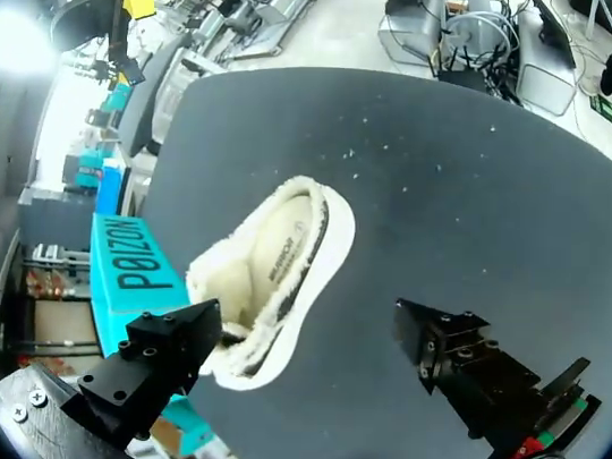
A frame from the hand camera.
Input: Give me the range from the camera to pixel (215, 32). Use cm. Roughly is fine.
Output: 196 centimetres.
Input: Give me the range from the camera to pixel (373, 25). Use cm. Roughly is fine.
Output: 97 centimetres.
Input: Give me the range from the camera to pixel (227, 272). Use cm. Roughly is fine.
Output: 19 centimetres.
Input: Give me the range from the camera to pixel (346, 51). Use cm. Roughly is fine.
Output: 106 centimetres.
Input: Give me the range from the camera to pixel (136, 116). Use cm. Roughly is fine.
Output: 96 centimetres.
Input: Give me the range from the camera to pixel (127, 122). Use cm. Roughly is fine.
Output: 115 centimetres.
